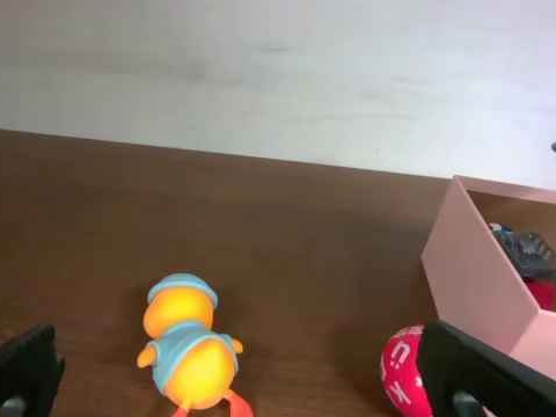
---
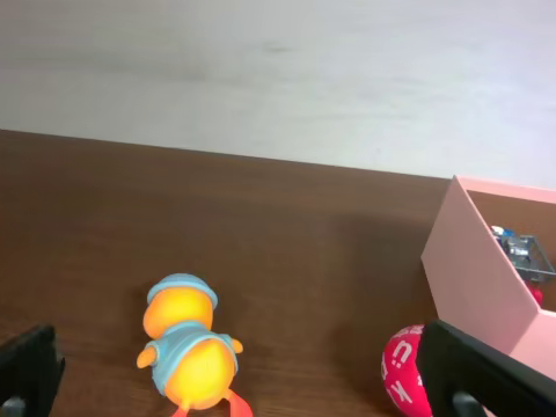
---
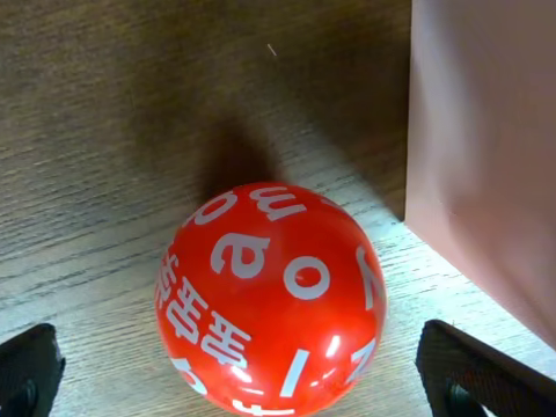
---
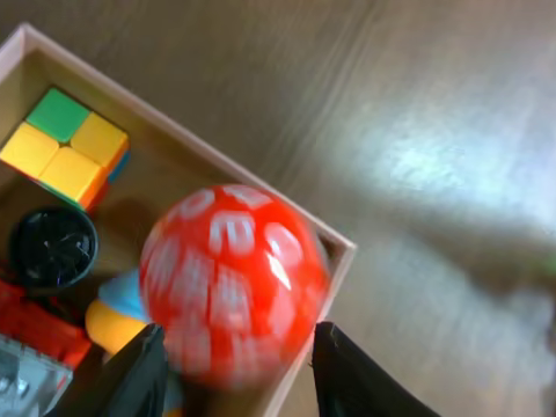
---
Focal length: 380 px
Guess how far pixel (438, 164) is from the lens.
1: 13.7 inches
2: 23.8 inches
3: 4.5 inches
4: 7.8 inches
1: 13.7 inches
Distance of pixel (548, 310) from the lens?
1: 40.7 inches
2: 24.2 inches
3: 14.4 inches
3: 14.4 inches
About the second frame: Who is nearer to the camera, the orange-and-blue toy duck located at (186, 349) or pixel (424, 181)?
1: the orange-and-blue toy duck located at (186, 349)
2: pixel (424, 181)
1: the orange-and-blue toy duck located at (186, 349)
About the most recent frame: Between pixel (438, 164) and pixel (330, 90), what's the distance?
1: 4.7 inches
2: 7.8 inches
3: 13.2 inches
1: 4.7 inches
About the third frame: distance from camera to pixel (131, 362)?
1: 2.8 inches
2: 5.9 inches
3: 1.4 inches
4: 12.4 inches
2: 5.9 inches
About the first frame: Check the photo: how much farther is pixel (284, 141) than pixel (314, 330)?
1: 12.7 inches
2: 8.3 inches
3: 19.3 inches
1: 12.7 inches
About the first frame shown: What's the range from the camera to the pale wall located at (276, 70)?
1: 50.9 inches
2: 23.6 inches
2: 23.6 inches
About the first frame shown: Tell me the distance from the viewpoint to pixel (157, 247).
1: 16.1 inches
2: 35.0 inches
1: 16.1 inches
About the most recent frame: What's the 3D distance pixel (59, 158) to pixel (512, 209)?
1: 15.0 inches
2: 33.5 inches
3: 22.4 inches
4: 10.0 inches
1: 15.0 inches
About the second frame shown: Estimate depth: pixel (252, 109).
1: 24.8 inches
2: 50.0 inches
1: 24.8 inches
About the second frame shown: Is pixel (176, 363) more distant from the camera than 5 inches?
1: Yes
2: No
1: Yes
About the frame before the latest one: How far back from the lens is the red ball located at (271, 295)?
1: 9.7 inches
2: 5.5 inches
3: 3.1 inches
3: 3.1 inches
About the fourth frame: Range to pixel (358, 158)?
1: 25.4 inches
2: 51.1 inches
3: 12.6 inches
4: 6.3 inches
3: 12.6 inches
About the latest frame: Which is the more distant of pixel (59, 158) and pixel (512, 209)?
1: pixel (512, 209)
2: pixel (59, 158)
1: pixel (512, 209)
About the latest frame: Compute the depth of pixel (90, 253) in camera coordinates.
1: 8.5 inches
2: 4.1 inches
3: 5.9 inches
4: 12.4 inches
1: 8.5 inches
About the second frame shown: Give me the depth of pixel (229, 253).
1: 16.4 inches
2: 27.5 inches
1: 16.4 inches
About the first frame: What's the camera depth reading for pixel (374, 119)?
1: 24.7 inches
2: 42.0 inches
1: 24.7 inches
